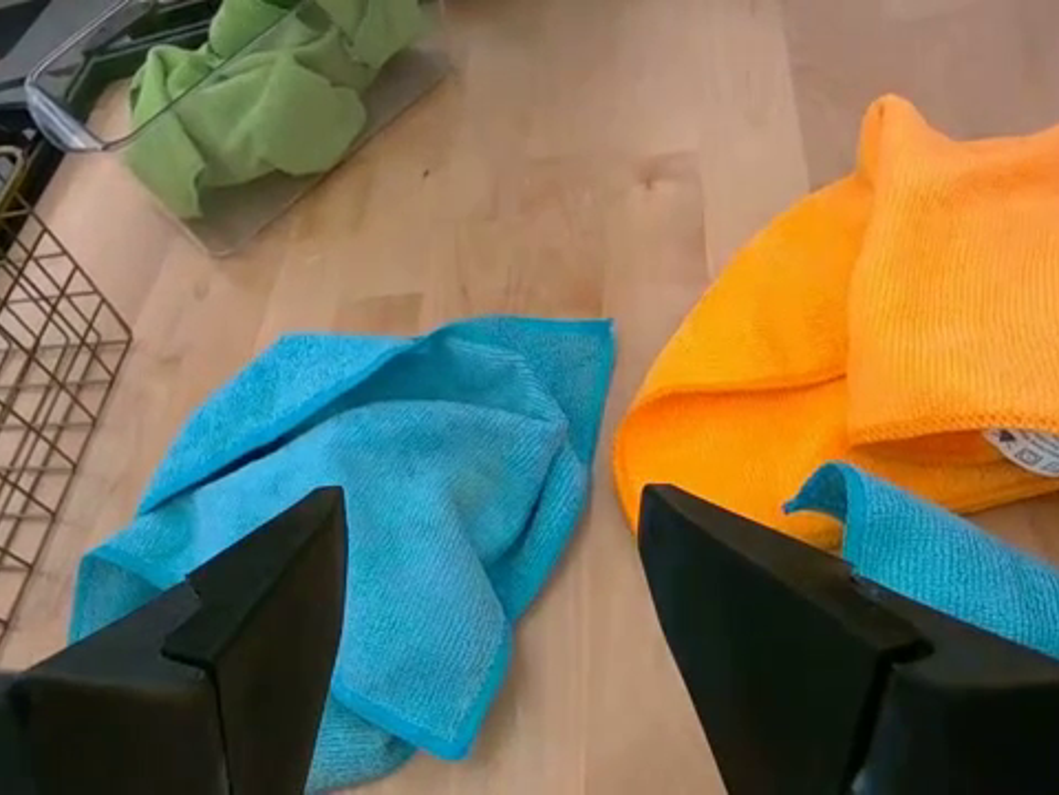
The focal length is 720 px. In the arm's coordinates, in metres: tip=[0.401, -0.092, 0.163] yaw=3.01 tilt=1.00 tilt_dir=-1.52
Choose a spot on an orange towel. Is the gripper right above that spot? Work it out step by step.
Orange towel: pixel (907, 323)
Where the gripper would land: (593, 746)
Error right in the picture: about 0.122 m
Error up in the picture: about 0.111 m
Picture right, in the arm's axes = (cos(yaw), sin(yaw)) = (cos(3.01), sin(3.01)) = (-0.991, 0.131)
Picture up, in the arm's axes = (-sin(yaw), cos(yaw)) = (-0.131, -0.991)
Move = error right * picture right + error up * picture up = 0.122 * (-0.991, 0.131) + 0.111 * (-0.131, -0.991) = (-0.135, -0.094) m
New position = tip + move = (0.401, -0.092) + (-0.135, -0.094) = (0.266, -0.186) m
Length of the move = sqrt((-0.135)^2 + (-0.094)^2) = 0.165 m
Lined up (within 0.02 m)? 0.165 >= 0.02, so no
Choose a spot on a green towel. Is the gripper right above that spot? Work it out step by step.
Green towel: pixel (265, 118)
Where the gripper would land: (593, 746)
Error right in the picture: about -0.137 m
Error up in the picture: about 0.328 m
Picture right, in the arm's axes = (cos(yaw), sin(yaw)) = (cos(3.01), sin(3.01)) = (-0.991, 0.131)
Picture up, in the arm's axes = (-sin(yaw), cos(yaw)) = (-0.131, -0.991)
Move = error right * picture right + error up * picture up = -0.137 * (-0.991, 0.131) + 0.328 * (-0.131, -0.991) = (0.093, -0.343) m
New position = tip + move = (0.401, -0.092) + (0.093, -0.343) = (0.494, -0.435) m
Length of the move = sqrt(0.093^2 + (-0.343)^2) = 0.355 m
Lined up (within 0.02 m)? 0.355 >= 0.02, so no
